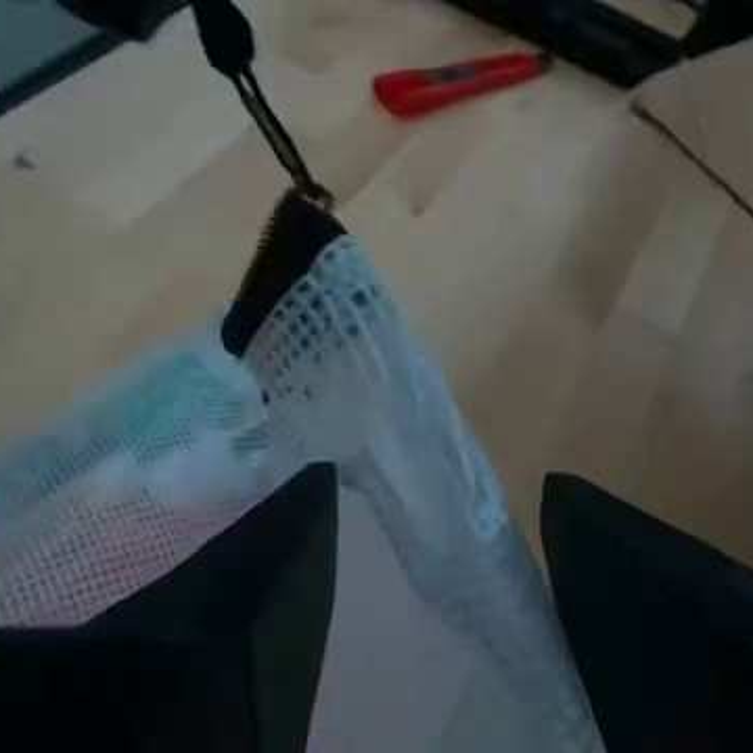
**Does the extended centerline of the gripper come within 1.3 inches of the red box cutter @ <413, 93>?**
no

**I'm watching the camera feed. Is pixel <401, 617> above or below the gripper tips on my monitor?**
below

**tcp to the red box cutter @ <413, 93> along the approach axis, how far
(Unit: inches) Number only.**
17.1

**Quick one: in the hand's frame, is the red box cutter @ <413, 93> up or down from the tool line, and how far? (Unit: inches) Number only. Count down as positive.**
-3.1

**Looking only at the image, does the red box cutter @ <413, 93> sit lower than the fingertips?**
no

